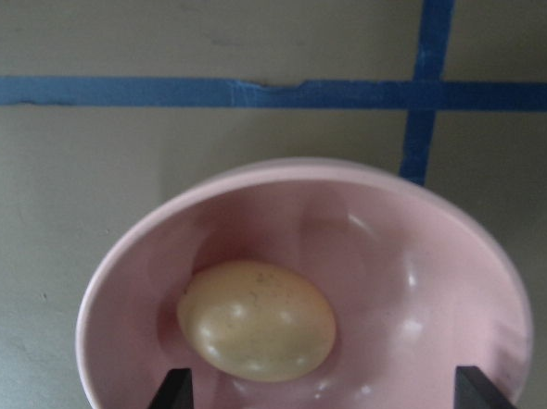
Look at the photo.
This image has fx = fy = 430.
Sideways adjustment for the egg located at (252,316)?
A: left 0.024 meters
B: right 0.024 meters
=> A
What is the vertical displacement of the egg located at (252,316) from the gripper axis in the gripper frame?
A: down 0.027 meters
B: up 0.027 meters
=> B
